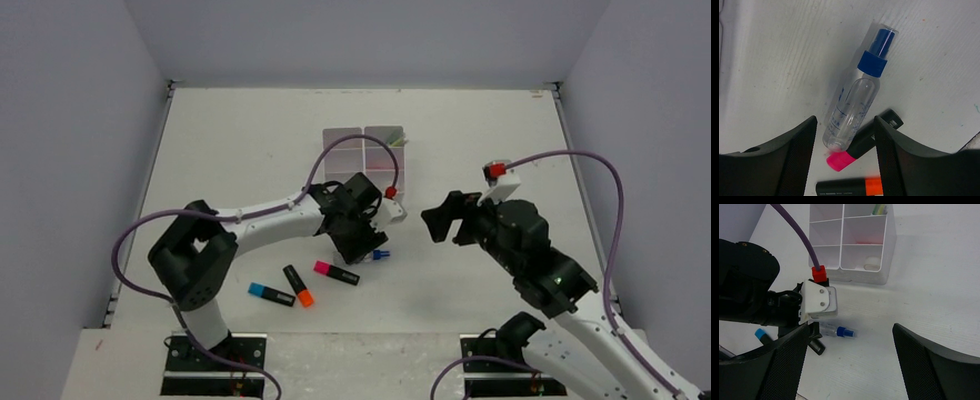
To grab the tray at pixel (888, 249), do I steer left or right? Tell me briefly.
Should be right.
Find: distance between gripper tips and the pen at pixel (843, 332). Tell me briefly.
The fingertips are 216mm from the pen at pixel (843, 332).
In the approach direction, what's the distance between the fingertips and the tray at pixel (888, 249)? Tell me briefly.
Roughly 231mm ahead of the tips.
